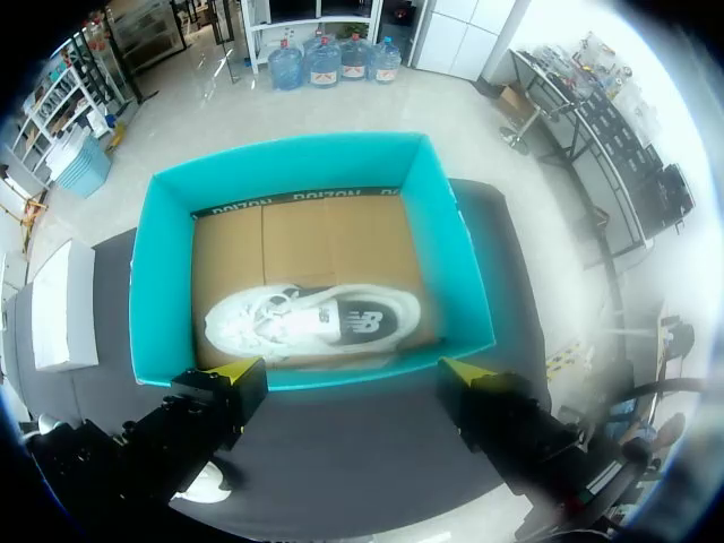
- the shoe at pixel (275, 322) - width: 7.6 centimetres
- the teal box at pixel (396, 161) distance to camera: 33.6 centimetres
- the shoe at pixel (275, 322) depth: 25.6 centimetres
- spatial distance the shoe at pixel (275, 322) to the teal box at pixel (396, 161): 28.7 centimetres
